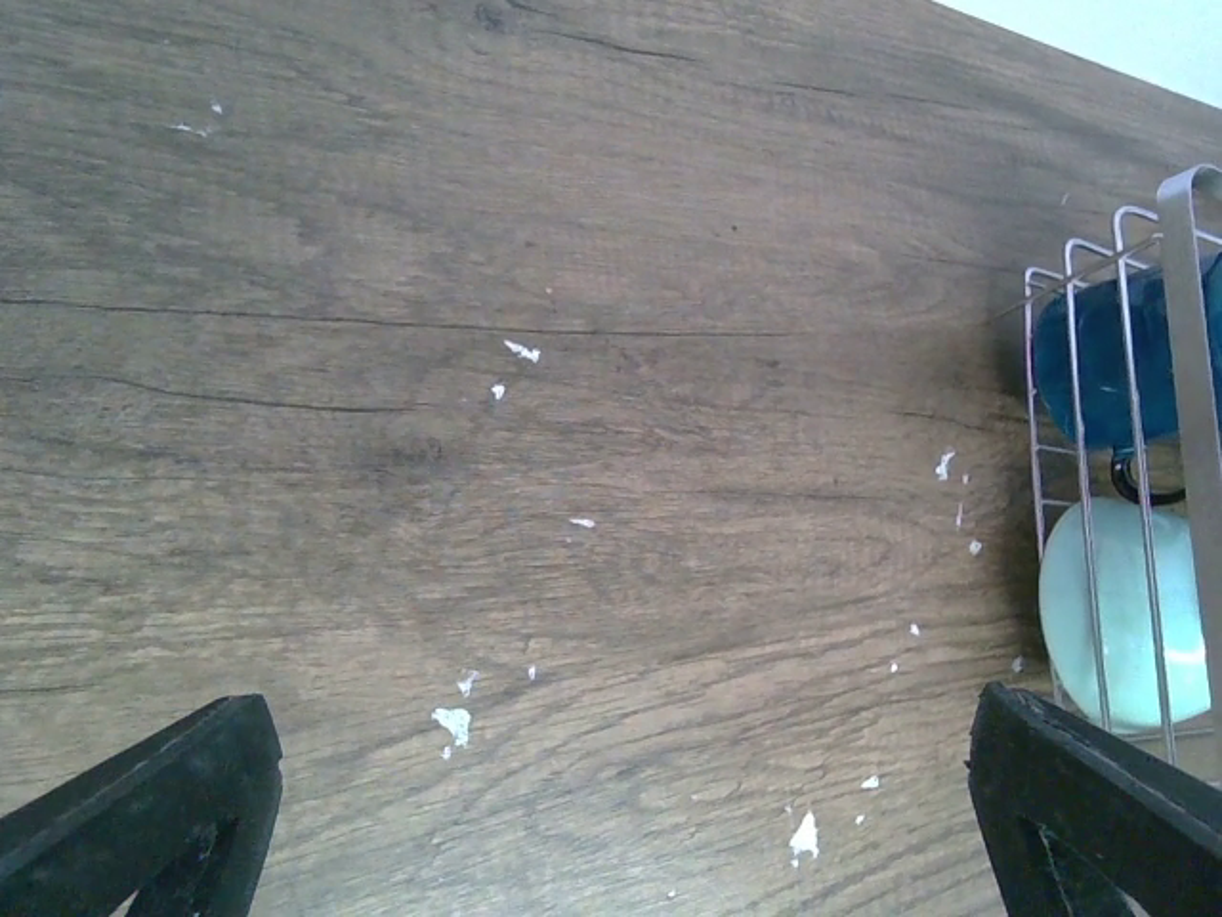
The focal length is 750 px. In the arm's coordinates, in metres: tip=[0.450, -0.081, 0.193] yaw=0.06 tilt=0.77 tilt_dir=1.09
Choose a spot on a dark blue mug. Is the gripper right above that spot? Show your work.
Dark blue mug: at (1096, 304)
Going straight down, the gripper lands at: (386, 666)
Error right in the image: about 0.327 m
Error up in the image: about 0.168 m
Image right, in the arm's axes = (cos(yaw), sin(yaw)) = (cos(0.06), sin(0.06)) = (0.998, 0.060)
Image up, in the arm's axes = (-sin(yaw), cos(yaw)) = (-0.060, 0.998)
Move = error right * image right + error up * image up = 0.327 * (0.998, 0.060) + 0.168 * (-0.060, 0.998) = (0.316, 0.187) m
Goal = tip + move = (0.450, -0.081) + (0.316, 0.187) = (0.766, 0.106) m
Length of the move = sqrt(0.316^2 + 0.187^2) = 0.367 m
Lined up (within 0.02 m)? 0.367 >= 0.02, so no
